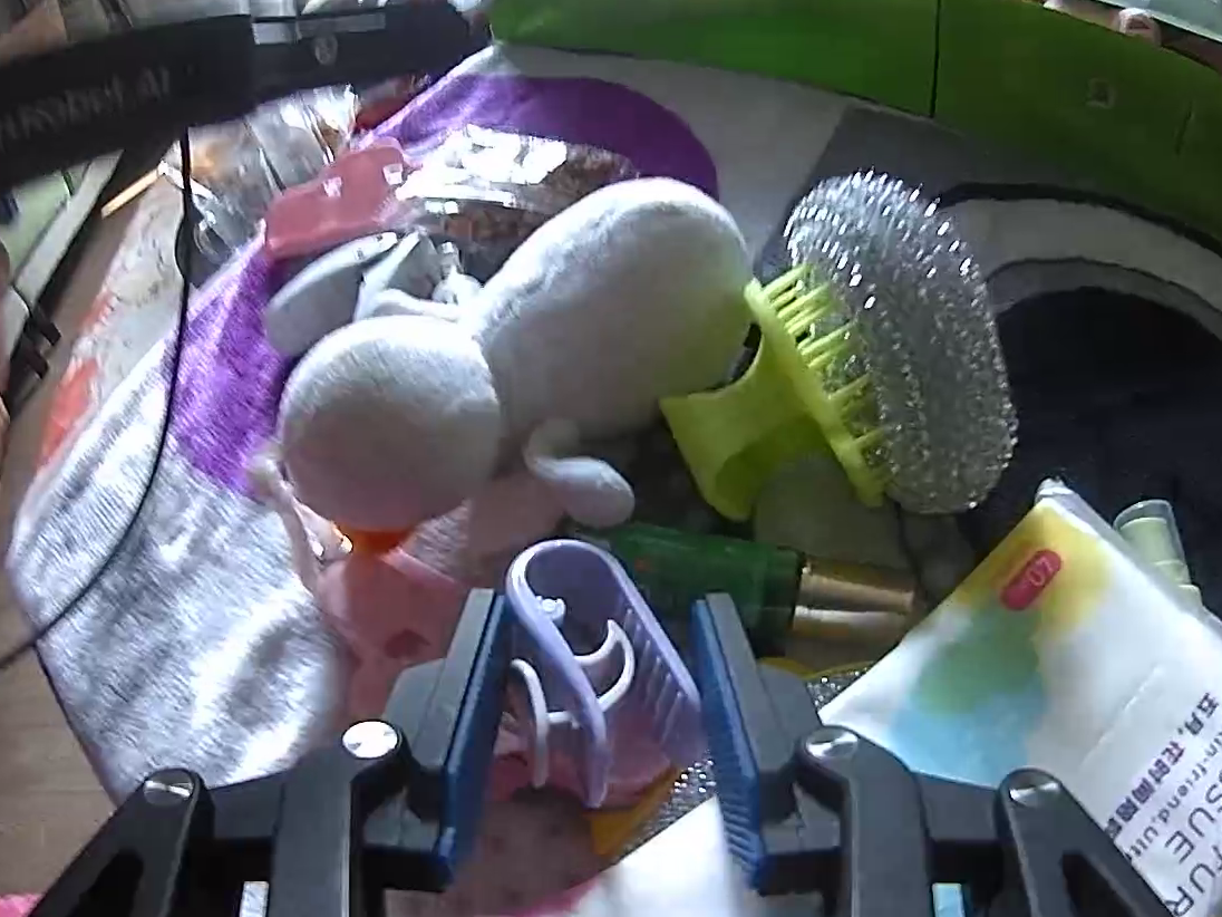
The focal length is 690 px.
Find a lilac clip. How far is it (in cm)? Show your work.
Position in the image: (601, 676)
Edge pixels: (521, 685), (677, 651)
Span in the image = √((677 - 521)² + (685 - 651)²) = 160 px
Physical span ≈ 2.6 cm
Distance from the camera = focal length × physical span / span in the image = 690 × 2.6 / 160 = 11.2 cm
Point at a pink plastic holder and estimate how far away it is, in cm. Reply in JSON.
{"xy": [348, 203], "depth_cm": 26.3}
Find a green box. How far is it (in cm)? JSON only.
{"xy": [756, 7], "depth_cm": 25.7}
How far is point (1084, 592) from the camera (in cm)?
10.0
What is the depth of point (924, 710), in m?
0.099
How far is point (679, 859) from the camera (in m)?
0.095
